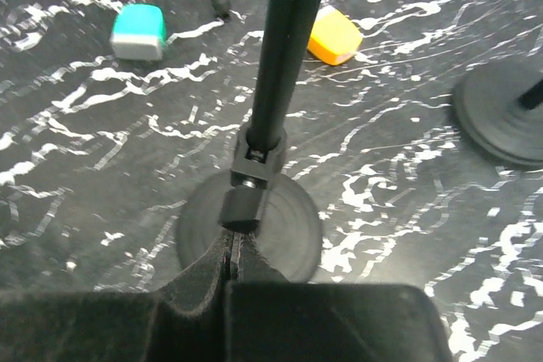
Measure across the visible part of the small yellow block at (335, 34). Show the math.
True size ≈ 4.7 cm
Edges: (318, 58), (347, 18)
Apparent size = √((347 - 318)² + (58 - 18)²) = 49 px
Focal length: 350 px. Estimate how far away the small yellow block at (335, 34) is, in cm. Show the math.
Distance = focal length · true size / apparent size = 350 · 4.7 / 49 = 33.6 cm
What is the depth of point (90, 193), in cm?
27.7
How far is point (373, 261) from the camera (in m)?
0.26
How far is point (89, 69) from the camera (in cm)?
32.3
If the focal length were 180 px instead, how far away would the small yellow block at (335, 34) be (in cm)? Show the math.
Distance = focal length · true size / apparent size = 180 · 4.7 / 49 = 17.3 cm
